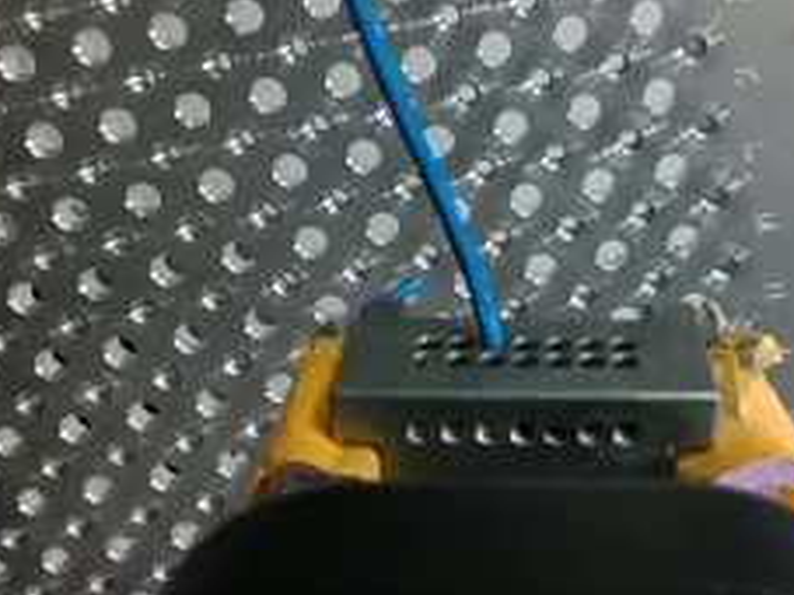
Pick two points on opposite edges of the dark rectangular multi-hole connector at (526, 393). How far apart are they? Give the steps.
True span ≈ 4.2 cm
Opposite edges: (337, 391), (715, 395)
Apparent span = √((715 - 337)² + (395 - 391)²) = 378 px
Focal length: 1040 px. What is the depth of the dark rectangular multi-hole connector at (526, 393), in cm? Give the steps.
Depth = focal length × true span / apparent span = 1040 × 4.2 / 378 = 11.6 cm
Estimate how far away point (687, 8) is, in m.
0.268
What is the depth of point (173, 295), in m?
0.291
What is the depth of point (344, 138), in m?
0.278
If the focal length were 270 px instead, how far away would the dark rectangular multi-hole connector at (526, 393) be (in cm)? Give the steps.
Depth = focal length × true span / apparent span = 270 × 4.2 / 378 = 3.0 cm
